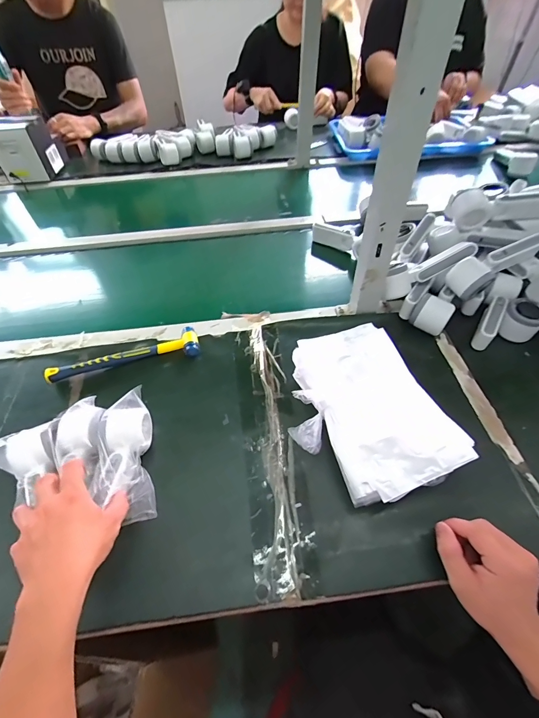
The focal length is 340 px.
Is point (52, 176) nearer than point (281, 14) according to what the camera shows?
Yes

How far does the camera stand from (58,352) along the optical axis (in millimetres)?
590

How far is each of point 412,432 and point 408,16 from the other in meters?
0.443

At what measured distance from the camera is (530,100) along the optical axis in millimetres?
1153

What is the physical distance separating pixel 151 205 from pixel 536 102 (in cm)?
190.6

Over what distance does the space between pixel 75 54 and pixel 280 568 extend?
67.05 inches

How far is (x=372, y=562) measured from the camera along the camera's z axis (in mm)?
379

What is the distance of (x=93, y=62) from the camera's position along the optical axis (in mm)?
1218

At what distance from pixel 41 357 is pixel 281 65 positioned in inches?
58.70

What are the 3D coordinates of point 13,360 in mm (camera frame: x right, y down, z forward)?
(-444, 3, 583)

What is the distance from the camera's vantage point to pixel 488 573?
331 millimetres

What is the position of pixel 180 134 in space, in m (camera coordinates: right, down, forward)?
(-0.296, -0.750, 1.118)

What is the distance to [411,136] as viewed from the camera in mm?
392

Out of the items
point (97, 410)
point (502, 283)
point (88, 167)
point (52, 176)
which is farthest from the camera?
point (88, 167)

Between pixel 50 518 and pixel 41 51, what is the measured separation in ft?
5.201

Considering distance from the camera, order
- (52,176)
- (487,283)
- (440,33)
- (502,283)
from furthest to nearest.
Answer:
(52,176) > (502,283) > (487,283) > (440,33)

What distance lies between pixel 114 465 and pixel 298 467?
232 millimetres

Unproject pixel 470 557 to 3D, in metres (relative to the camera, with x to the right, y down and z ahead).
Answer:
(0.209, 0.207, 0.349)

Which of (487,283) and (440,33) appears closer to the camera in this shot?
(440,33)

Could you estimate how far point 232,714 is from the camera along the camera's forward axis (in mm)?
835

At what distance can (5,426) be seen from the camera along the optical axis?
512mm

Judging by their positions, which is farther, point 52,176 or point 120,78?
point 120,78

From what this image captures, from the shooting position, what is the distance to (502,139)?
1089 millimetres
